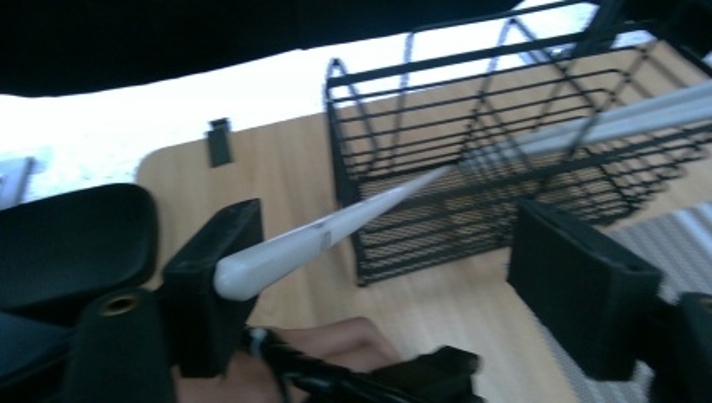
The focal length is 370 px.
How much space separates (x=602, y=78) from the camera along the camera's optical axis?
379mm

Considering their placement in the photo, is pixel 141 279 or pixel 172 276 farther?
pixel 141 279

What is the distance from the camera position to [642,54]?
0.226 metres

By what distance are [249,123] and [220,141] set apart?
91.2 cm

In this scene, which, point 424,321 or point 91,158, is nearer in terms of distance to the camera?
point 424,321

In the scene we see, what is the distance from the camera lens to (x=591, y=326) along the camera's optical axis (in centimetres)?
7.0

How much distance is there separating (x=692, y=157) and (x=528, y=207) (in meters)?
0.194

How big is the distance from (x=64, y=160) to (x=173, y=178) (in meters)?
1.148

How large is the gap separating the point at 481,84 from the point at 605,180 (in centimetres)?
15.1

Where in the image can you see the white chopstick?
[286, 247]

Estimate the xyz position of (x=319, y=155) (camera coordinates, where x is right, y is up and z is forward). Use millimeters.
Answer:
(-32, 41, 331)

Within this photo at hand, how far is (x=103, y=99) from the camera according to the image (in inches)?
51.17

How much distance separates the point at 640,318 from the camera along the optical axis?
6.6 centimetres

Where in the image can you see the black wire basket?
[504, 158]

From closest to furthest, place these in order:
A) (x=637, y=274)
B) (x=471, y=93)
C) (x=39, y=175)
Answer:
(x=637, y=274) → (x=471, y=93) → (x=39, y=175)

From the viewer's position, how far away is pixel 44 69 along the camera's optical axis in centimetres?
89.7

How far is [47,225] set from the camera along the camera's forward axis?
0.270m

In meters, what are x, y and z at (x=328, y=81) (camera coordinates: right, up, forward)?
(-0.014, 0.060, 0.185)

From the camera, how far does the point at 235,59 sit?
1045 mm
